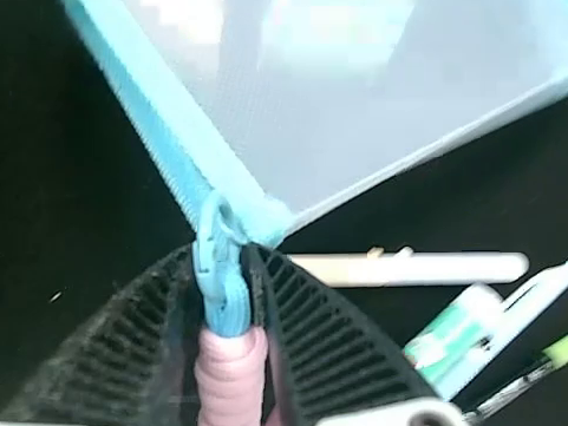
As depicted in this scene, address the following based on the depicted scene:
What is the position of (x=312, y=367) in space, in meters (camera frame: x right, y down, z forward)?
(0.005, 0.027, 0.095)

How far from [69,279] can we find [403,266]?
0.14 meters

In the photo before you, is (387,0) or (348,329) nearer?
(348,329)

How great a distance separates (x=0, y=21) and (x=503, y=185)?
241 mm

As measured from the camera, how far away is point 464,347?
24.7cm

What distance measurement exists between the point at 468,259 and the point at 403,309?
41mm

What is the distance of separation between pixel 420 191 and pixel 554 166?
0.08m

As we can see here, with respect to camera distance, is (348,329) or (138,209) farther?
(138,209)

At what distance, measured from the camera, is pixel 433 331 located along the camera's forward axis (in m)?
0.25

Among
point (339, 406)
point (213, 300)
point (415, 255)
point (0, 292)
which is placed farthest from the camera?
point (415, 255)

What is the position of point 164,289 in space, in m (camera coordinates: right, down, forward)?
(-0.025, 0.016, 0.112)

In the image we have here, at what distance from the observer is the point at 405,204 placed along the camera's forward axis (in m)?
0.26

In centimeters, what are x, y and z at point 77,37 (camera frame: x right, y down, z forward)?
(-8.5, -7.3, 21.5)

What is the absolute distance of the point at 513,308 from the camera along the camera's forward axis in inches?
10.55

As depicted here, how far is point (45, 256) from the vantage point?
0.676ft

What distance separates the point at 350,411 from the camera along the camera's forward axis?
0.09 m

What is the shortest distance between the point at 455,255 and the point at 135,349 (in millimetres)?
199

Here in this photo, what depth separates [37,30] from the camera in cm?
21.0

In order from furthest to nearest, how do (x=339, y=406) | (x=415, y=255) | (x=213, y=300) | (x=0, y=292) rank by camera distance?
(x=415, y=255) → (x=0, y=292) → (x=213, y=300) → (x=339, y=406)

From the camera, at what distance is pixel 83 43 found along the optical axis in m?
0.22

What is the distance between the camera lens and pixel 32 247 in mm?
205

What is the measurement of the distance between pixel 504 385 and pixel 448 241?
0.07 metres

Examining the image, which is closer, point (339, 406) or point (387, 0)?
point (339, 406)
